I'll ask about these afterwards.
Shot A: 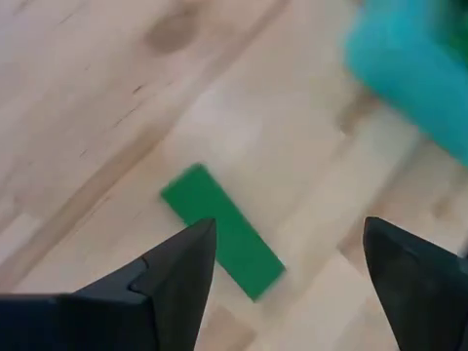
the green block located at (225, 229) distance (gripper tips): 6.6 cm
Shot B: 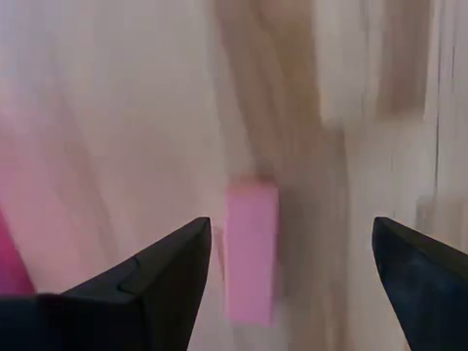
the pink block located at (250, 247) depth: 14.7 cm
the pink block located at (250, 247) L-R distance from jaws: Left by 1.8 cm
